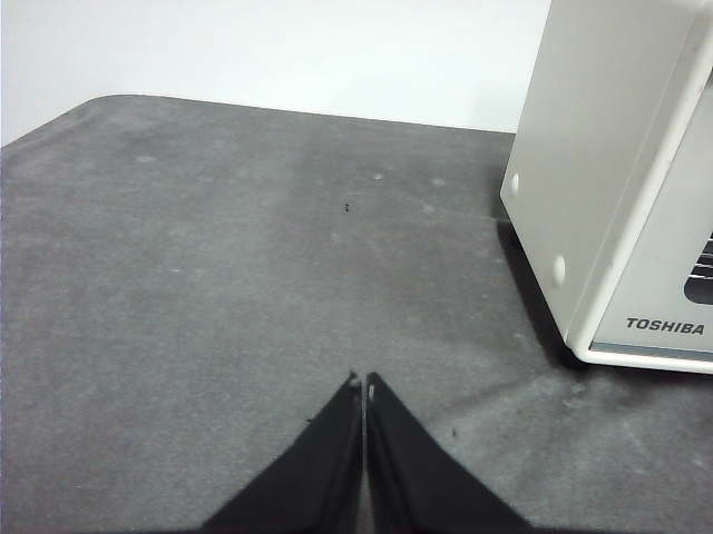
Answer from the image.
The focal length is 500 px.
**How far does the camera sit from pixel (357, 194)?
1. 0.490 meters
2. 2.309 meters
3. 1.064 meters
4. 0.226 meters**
1

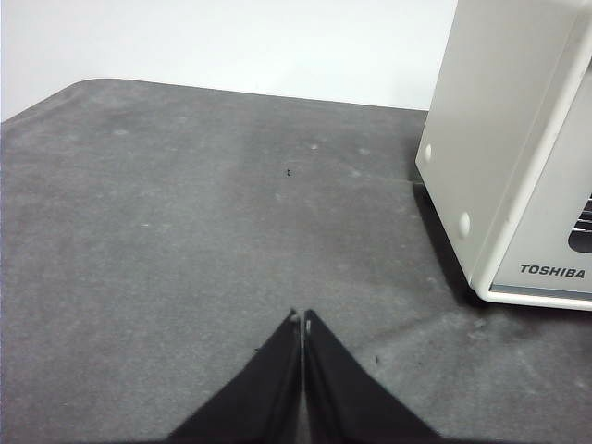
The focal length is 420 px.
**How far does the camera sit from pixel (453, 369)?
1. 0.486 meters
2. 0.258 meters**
2

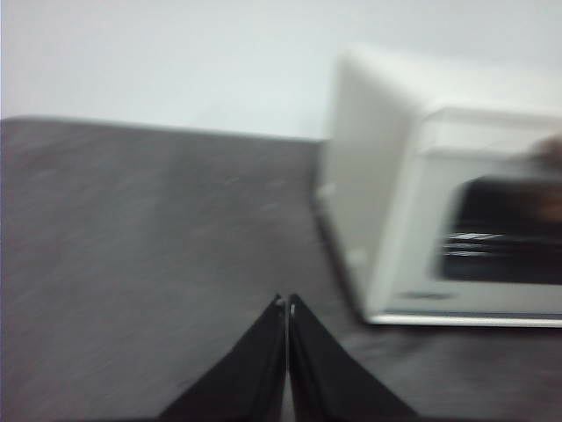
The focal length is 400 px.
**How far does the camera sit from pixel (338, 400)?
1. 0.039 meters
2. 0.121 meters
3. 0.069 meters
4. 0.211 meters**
3

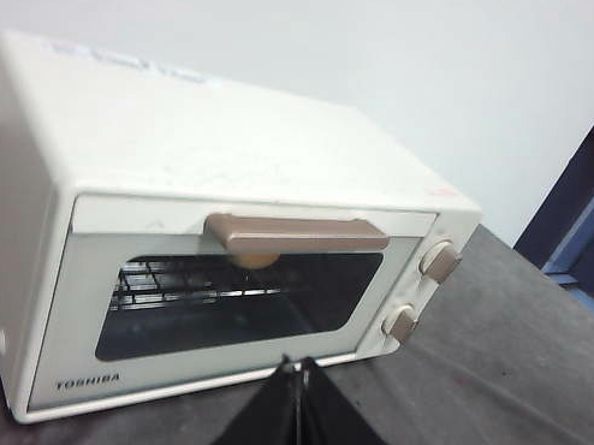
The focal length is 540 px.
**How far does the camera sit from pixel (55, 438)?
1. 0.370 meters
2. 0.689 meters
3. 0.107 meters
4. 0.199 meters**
1

